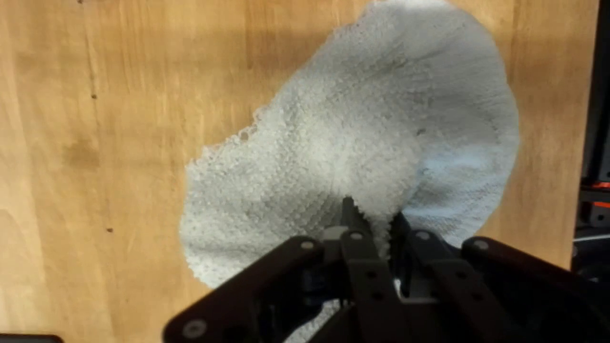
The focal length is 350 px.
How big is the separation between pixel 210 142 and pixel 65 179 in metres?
0.16

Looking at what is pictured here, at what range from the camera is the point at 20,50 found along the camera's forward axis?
0.34 m

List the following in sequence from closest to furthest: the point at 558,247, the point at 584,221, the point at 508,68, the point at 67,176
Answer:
the point at 508,68 < the point at 558,247 < the point at 67,176 < the point at 584,221

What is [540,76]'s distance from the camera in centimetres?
30.1

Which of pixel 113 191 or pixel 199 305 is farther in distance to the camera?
pixel 113 191

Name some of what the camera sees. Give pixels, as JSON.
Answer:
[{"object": "towel", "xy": [352, 138]}]

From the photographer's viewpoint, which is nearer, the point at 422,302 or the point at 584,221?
the point at 422,302

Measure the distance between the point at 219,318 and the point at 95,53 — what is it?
33.7 cm

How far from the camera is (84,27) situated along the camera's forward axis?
1.077 ft

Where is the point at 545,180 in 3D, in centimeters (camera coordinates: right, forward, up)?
(21.5, 31.5, -0.7)

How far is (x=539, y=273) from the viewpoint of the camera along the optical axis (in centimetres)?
10.4

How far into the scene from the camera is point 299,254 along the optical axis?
0.11m

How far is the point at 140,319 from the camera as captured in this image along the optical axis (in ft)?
1.22

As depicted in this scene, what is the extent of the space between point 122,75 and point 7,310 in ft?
0.96

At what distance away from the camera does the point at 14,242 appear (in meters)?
0.37

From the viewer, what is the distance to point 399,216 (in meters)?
0.15

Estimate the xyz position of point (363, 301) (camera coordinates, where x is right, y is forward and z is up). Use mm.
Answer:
(14, 86, -32)

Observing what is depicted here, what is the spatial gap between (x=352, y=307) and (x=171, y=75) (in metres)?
0.30
